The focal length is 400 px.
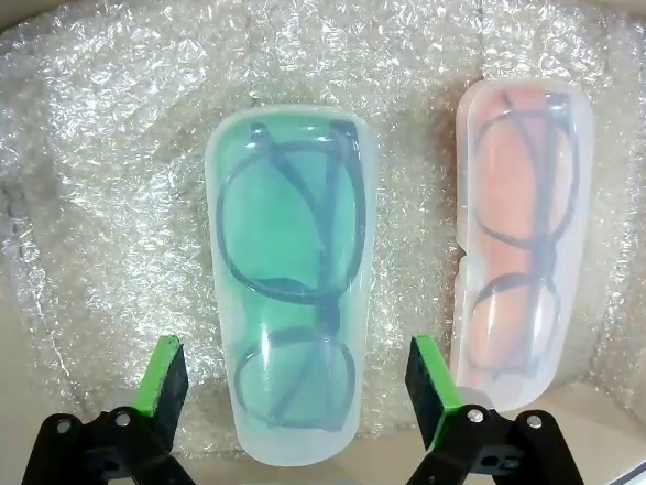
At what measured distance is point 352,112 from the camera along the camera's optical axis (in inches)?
5.91

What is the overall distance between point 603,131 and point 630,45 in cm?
5.3

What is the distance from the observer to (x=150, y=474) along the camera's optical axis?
2.76 inches

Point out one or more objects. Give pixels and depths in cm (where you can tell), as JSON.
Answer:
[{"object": "pale pink case", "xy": [519, 247], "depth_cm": 15.9}, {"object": "mint green glasses case", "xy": [288, 282]}]

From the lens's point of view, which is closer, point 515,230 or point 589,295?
point 515,230

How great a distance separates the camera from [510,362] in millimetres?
181

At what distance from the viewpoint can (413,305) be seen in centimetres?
18.7

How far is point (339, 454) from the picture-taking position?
0.207 metres

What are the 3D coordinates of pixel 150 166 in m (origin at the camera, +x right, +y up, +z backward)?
(-0.069, 0.030, -0.147)

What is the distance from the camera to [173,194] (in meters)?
0.153

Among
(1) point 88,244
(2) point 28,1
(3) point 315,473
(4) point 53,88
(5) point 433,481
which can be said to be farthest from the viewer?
(3) point 315,473

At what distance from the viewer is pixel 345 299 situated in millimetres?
152

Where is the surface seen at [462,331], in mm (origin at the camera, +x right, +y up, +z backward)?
(66, -42, -176)

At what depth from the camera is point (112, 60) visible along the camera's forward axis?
0.415 ft

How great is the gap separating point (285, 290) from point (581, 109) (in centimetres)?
15.5

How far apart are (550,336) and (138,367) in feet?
0.693

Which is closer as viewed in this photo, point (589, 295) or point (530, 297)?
point (530, 297)

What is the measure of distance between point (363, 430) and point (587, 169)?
18.5 centimetres
